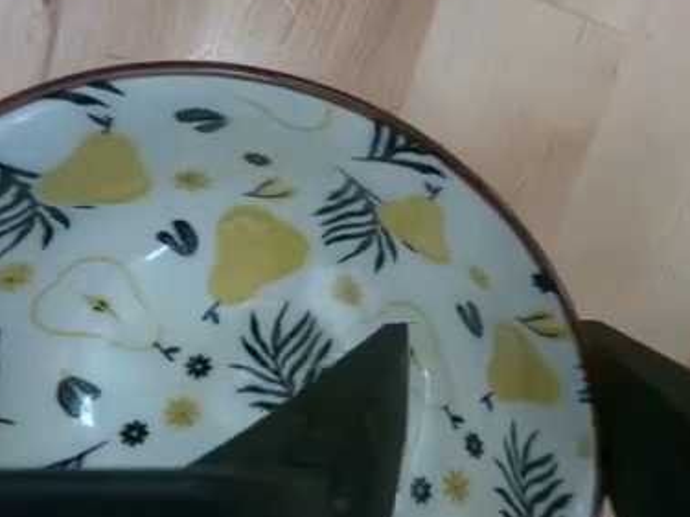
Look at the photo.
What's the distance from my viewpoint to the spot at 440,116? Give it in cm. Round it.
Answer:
14
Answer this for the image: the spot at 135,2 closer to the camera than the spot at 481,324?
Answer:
No
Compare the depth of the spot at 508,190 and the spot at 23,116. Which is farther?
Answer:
spot at 508,190
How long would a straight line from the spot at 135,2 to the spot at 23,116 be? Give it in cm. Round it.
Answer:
6
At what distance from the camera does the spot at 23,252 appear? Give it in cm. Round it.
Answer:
11
